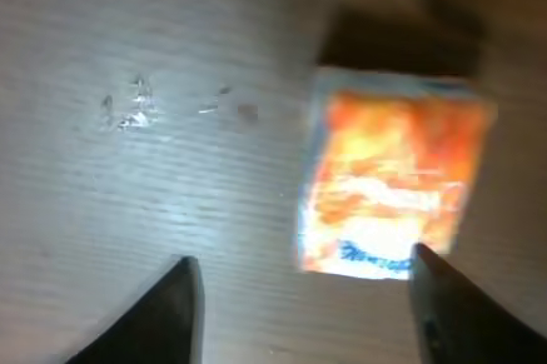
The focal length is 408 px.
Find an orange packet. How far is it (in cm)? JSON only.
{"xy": [398, 183], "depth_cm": 12.6}
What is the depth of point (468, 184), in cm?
17.0
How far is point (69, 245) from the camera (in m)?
0.171
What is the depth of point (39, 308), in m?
0.187
